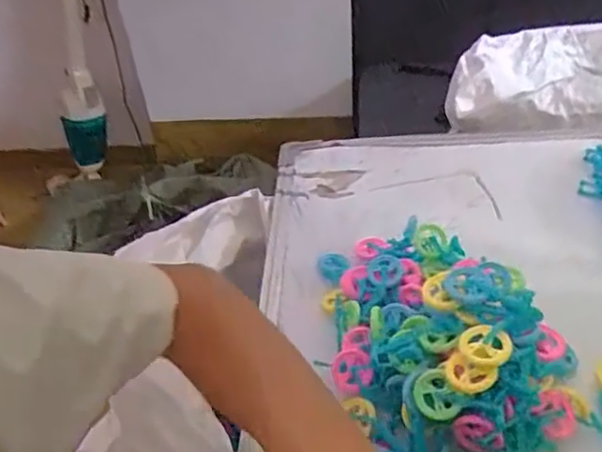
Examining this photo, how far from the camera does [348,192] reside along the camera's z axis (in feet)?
2.108

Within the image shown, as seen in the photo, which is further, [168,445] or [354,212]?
[354,212]

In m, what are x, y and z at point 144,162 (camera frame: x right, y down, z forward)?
(-0.459, -0.186, 1.731)

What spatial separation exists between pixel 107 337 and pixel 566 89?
2.196 feet

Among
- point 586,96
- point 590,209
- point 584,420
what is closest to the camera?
point 584,420

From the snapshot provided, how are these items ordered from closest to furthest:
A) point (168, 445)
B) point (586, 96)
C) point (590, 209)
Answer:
point (168, 445), point (590, 209), point (586, 96)

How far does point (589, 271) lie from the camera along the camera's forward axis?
52.9 centimetres

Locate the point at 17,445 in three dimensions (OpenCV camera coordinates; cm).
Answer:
(-14.8, 11.5, 30.7)

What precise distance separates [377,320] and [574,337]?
0.588 ft

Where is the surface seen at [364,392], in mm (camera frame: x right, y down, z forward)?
(45, 118, 416)

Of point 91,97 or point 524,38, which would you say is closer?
point 524,38

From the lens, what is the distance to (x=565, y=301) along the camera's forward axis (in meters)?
0.510

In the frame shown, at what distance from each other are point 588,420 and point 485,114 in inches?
19.61

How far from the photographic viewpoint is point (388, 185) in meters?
0.649

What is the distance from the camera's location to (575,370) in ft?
1.445

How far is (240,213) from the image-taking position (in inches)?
24.80

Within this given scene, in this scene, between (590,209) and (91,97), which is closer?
(590,209)

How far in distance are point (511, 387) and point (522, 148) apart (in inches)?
15.59

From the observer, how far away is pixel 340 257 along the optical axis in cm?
55.1

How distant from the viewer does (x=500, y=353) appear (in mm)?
342

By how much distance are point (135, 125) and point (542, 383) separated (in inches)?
52.84

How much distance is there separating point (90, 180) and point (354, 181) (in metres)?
1.164

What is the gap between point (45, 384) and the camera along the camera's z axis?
289 mm
